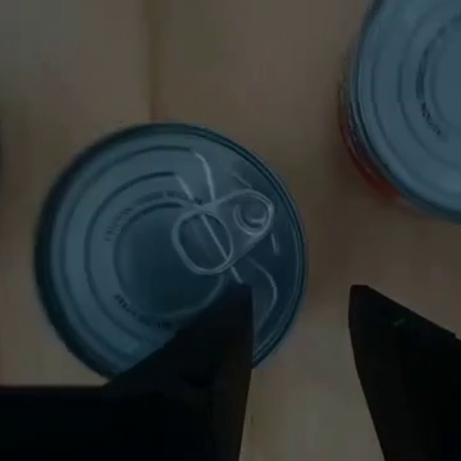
Q: what sideways move puts the gripper in line with the blue-sided tin at (170, 219)?
[A] right 1.5 inches
[B] left 1.5 inches
A: B
Q: The blue-sided tin at (170, 219) — how far ahead of the fingertips along the approach axis?
[A] 0.6 inches
[B] 1.2 inches
A: A
Q: The blue-sided tin at (170, 219): does the gripper go up or down in its camera picture to point straight at it?
[A] up
[B] down
A: A
